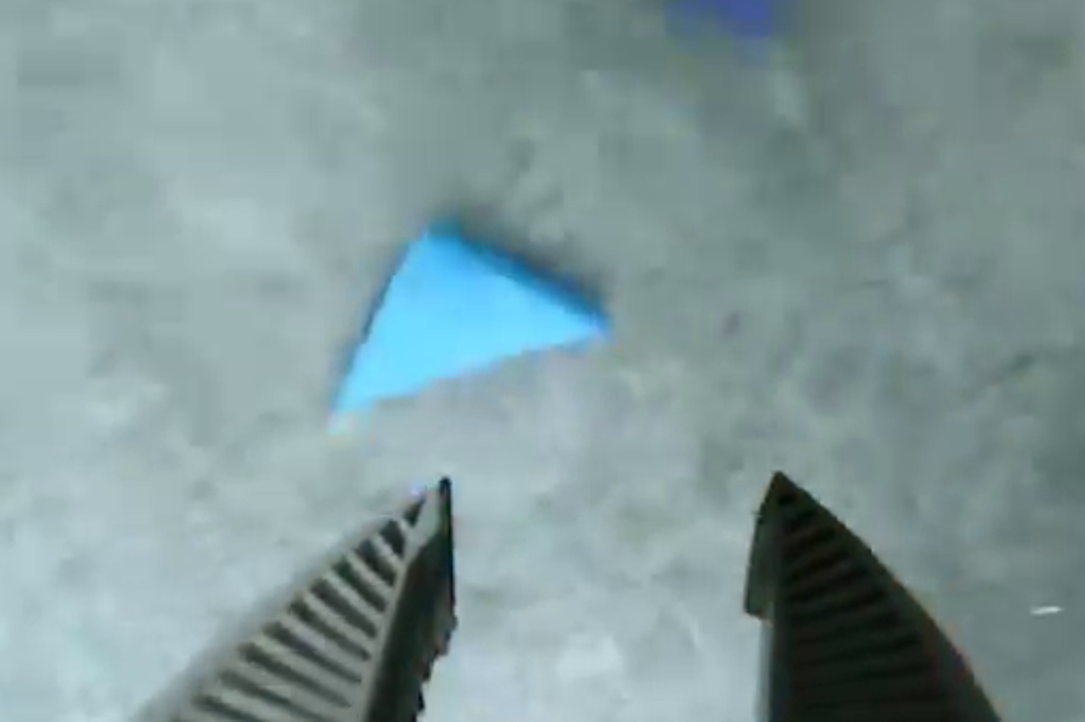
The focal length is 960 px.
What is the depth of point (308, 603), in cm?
10.0
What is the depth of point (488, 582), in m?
0.19
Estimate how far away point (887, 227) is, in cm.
16.3
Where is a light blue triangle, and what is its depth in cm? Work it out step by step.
Location: (455, 310)
Endpoints: (428, 224), (472, 369)
Apparent size = sqrt((472 - 428)^2 + (369 - 224)^2) = 152 px
Actual size ≈ 2.6 cm
Depth = focal length * actual size / apparent size = 960 * 2.6 / 152 = 16.4 cm
